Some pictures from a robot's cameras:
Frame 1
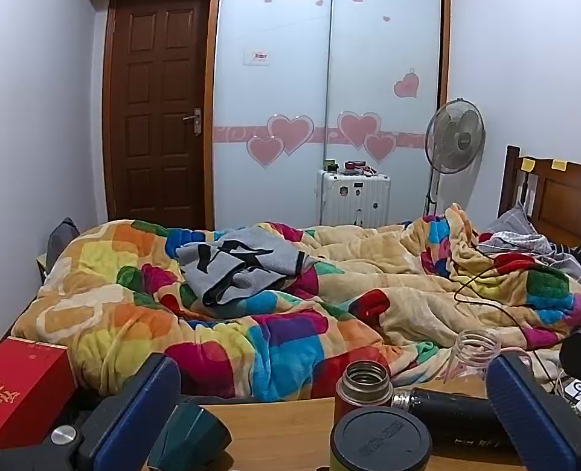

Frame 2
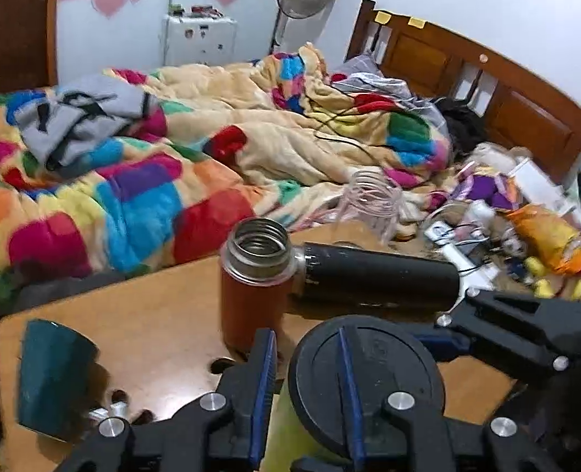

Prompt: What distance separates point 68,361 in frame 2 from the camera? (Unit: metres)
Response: 0.21

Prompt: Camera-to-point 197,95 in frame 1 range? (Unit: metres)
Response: 2.62

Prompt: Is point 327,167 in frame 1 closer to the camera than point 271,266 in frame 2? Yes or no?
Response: No.

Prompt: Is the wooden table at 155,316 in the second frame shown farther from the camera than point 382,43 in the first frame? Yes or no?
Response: No.

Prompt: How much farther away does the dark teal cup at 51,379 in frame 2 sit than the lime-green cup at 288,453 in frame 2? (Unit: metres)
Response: 0.06

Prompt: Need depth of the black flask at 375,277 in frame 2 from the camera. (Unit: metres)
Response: 0.34

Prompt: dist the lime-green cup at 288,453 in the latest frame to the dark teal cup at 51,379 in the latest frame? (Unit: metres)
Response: 0.19

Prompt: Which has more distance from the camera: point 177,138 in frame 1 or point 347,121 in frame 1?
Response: point 177,138 in frame 1

